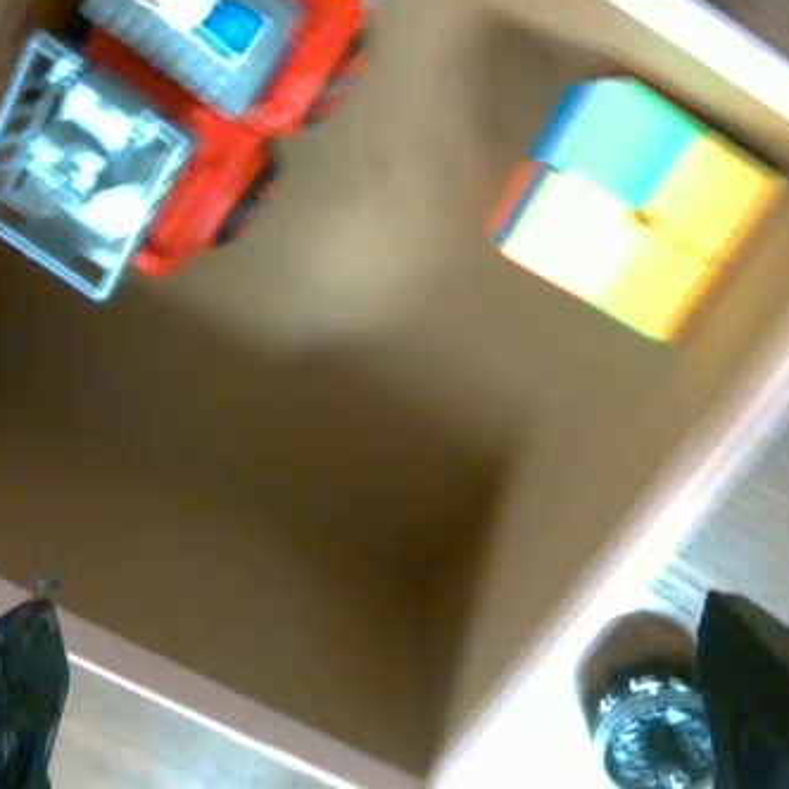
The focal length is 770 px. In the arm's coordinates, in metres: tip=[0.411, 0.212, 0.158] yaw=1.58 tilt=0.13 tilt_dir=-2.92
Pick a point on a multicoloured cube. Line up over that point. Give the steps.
Multicoloured cube: pixel (640, 196)
Going straight down, the gripper lands at: (378, 313)
Gap right in the picture ≈ 0.064 m
Gap up in the picture ≈ 0.042 m
Picture right, in the arm's axes = (cos(yaw), sin(yaw)) = (cos(1.58), sin(1.58)) = (-0.009, 1.000)
Picture up, in the arm's axes = (-sin(yaw), cos(yaw)) = (-1.000, -0.009)
Move = gap right × picture right + gap up × picture up = 0.064 × (-0.009, 1.000) + 0.042 × (-1.000, -0.009) = (-0.043, 0.064) m
Target = tip + move = (0.411, 0.212) + (-0.043, 0.064) = (0.368, 0.276) m
Length of the move = √((-0.043)² + 0.064²) = 0.077 m
Already lined up (within 0.02 m)? 0.077 ≥ 0.02, so no
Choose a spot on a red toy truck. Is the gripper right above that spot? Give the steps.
Red toy truck: pixel (127, 167)
Going straight down, the gripper lands at: (378, 313)
Gap right in the picture ≈ -0.056 m
Gap up in the picture ≈ 0.051 m
Picture right, in the arm's axes = (cos(yaw), sin(yaw)) = (cos(1.58), sin(1.58)) = (-0.009, 1.000)
Picture up, in the arm's axes = (-sin(yaw), cos(yaw)) = (-1.000, -0.009)
Move = gap right × picture right + gap up × picture up = -0.056 × (-0.009, 1.000) + 0.051 × (-1.000, -0.009) = (-0.050, -0.056) m
Target = tip + move = (0.411, 0.212) + (-0.050, -0.056) = (0.361, 0.156) m
Length of the move = √((-0.050)² + (-0.056)²) = 0.075 m
Lined up (within 0.02 m)? 0.075 ≥ 0.02, so no
